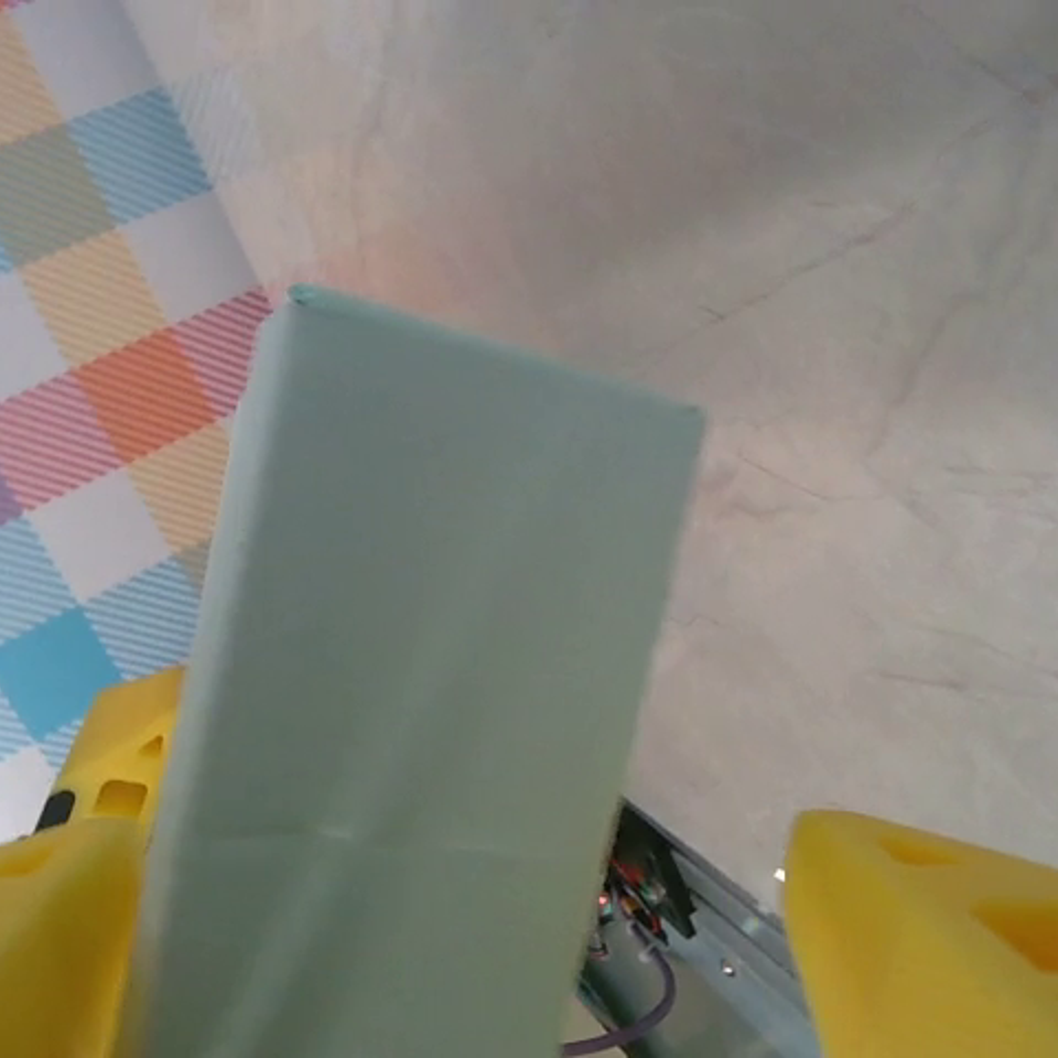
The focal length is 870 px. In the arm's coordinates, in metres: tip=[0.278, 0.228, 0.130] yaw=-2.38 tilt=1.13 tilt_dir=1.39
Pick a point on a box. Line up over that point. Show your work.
Box: at (415, 706)
Spot straight below the gripper: right of the picture
Error right in the picture ~ -0.010 m
Error up in the picture ~ 0.021 m
Picture right, in the arm's axes = (cos(yaw), sin(yaw)) = (cos(-2.38), sin(-2.38)) = (-0.724, -0.690)
Picture up, in the arm's axes = (-sin(yaw), cos(yaw)) = (0.690, -0.724)
Move = error right * picture right + error up * picture up = -0.010 * (-0.724, -0.690) + 0.021 * (0.690, -0.724) = (0.022, -0.008) m
Goal = tip + move = (0.278, 0.228) + (0.022, -0.008) = (0.300, 0.220) m
Length of the move = sqrt(0.022**2 + (-0.008)**2) = 0.023 m
Already lined up (within 0.02 m)? 0.023 >= 0.02, so no
